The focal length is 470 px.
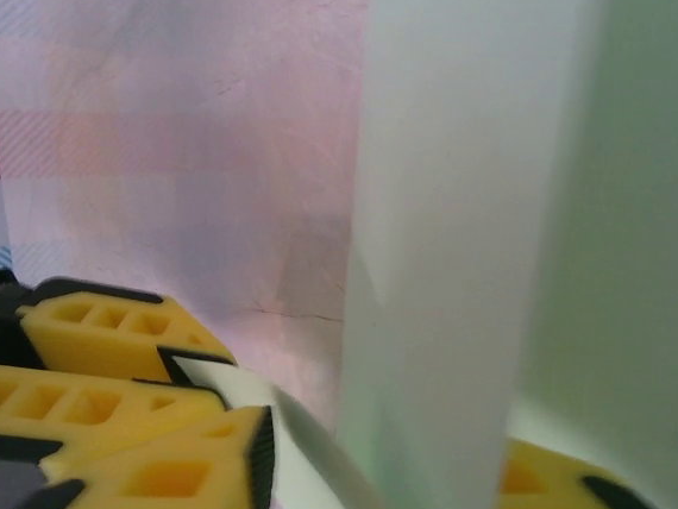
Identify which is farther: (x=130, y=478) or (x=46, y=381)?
(x=46, y=381)

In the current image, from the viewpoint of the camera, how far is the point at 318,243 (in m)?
0.142

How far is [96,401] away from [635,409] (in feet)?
0.373

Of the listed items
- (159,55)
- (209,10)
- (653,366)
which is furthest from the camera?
(159,55)

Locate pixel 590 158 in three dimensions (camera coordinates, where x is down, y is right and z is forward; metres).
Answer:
(-0.017, 0.045, 0.085)

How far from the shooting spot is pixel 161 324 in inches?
5.43

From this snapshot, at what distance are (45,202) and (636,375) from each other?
436 millimetres

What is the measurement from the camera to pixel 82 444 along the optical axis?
0.311ft

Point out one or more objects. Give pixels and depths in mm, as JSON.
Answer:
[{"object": "tall paper", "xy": [471, 203], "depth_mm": 102}]

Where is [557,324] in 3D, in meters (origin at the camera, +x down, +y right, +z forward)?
(0.014, 0.043, 0.094)

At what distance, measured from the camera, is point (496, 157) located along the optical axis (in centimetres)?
9.6

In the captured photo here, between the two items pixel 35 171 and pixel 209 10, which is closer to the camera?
pixel 209 10

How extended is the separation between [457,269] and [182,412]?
7.1 centimetres

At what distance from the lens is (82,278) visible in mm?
339

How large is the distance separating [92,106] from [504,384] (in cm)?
27.3

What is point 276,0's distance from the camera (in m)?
0.139

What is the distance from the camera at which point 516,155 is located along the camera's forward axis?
0.307 feet

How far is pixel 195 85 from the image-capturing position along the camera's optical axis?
180 mm
